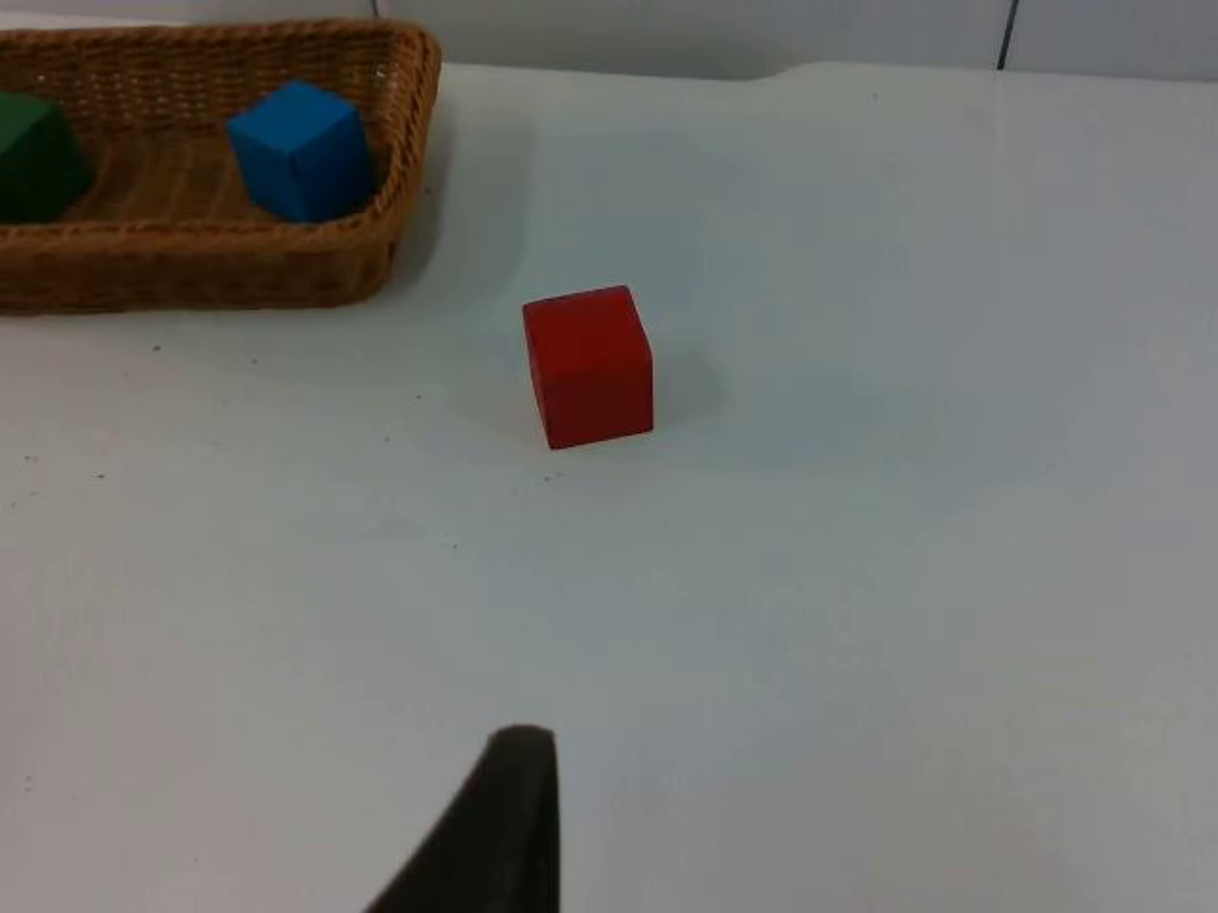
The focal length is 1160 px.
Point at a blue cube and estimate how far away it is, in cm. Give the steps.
Position in the image: (297, 143)
Edges: (242, 174), (364, 133)
Apparent size = sqrt((364 - 242)^2 + (174 - 133)^2) = 129 px
Real size: about 7.0 cm
Distance = focal length * real size / apparent size = 1160 * 7.0 / 129 = 62.9 cm
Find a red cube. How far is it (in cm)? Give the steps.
Position in the image: (590, 352)
Edges: (577, 293), (605, 437)
Apparent size = sqrt((605 - 577)^2 + (437 - 293)^2) = 147 px
Real size: about 6.6 cm
Distance = focal length * real size / apparent size = 1160 * 6.6 / 147 = 52.1 cm
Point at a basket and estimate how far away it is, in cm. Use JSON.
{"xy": [166, 233], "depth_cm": 53.9}
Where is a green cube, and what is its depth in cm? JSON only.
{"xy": [44, 172], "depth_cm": 62.0}
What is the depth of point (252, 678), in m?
0.459
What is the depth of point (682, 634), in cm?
46.3
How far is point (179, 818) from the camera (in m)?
0.423
